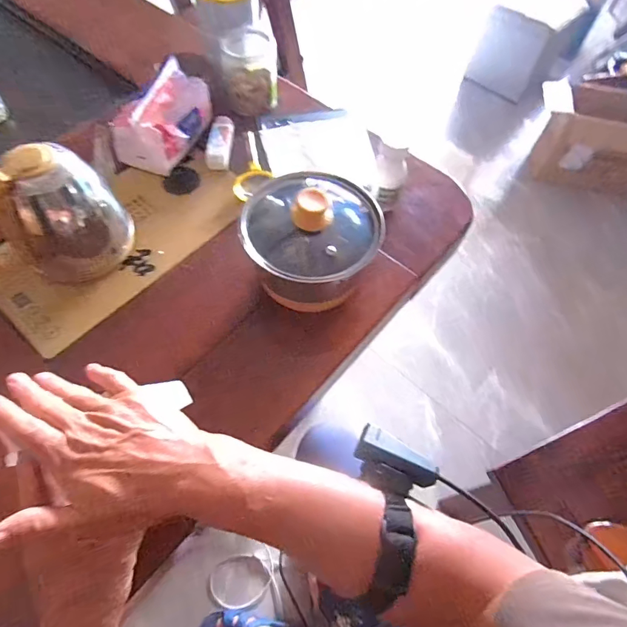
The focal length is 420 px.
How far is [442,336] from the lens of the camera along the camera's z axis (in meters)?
1.307

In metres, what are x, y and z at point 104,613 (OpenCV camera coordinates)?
(-0.166, 0.238, 0.334)

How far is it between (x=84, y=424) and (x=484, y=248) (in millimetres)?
1397

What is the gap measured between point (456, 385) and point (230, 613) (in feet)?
2.649

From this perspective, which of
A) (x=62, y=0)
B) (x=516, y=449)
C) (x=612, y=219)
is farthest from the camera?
(x=612, y=219)

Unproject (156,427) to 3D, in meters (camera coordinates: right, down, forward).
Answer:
(-0.126, 0.092, 0.338)

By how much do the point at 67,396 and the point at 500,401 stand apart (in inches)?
44.80

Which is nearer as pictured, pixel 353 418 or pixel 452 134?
pixel 353 418

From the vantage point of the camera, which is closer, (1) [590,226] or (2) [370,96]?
(1) [590,226]

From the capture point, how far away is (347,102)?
2.078 m

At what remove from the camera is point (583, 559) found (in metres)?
0.467

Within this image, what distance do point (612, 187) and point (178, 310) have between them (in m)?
1.625

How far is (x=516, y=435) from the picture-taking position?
46.08 inches

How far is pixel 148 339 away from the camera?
494 mm

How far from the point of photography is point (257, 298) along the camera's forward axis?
54.1cm

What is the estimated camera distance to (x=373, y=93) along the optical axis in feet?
6.768

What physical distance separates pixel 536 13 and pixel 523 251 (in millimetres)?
1511

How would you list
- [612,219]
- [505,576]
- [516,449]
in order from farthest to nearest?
[612,219]
[516,449]
[505,576]

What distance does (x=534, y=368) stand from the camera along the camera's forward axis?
1288 millimetres

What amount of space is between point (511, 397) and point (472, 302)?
1.051 feet

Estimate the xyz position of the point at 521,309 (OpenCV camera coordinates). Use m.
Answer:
(0.673, -0.013, 1.362)

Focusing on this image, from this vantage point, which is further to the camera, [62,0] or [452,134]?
[452,134]

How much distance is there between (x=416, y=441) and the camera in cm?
117.7
